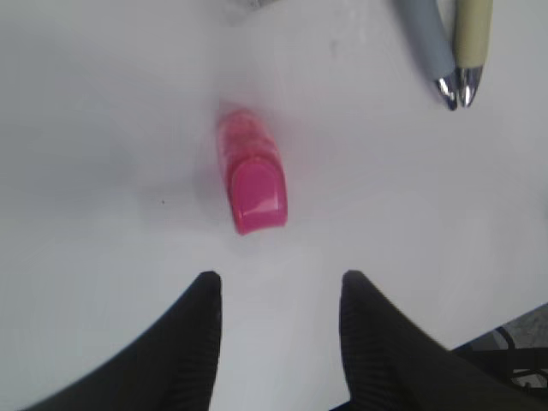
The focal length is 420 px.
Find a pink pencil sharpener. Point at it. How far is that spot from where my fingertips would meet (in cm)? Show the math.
Where the fingertips would meet: at (282, 302), depth: about 12.0 cm
Pink pencil sharpener: at (253, 184), depth: about 12.9 cm
Ahead = object depth - fingertip depth = 12.9 - 12.0 = 0.9 cm
Right of the fingertips: about -0.9 cm
Down from the fingertips: about -3.4 cm
Straight-line distance = sqrt(ahead^2 + right^2 + down^2) = sqrt(0.9^2 + (-0.9)^2 + (-3.4)^2) = 3.6 cm
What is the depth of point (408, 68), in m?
0.158
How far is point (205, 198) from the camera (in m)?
0.168
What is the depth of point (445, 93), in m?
0.158
